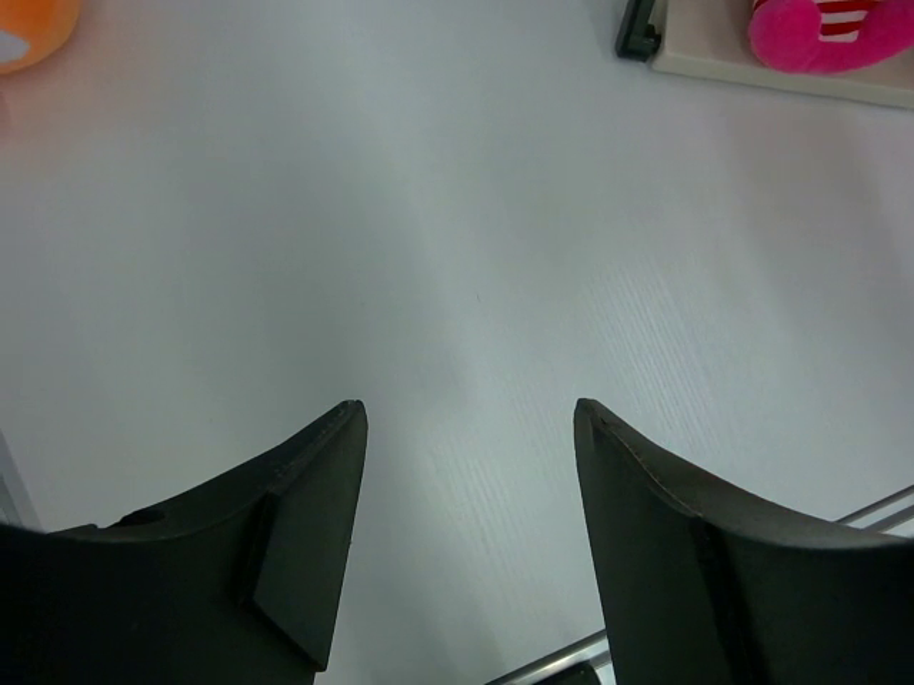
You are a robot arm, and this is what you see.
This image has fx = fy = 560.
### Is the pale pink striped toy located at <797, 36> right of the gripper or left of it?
Right, that's it.

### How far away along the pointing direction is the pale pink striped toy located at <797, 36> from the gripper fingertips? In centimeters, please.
30.4 cm in the pointing direction.

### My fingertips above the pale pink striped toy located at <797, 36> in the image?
No.

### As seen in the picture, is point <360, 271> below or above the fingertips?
In the picture, point <360, 271> is above the fingertips.

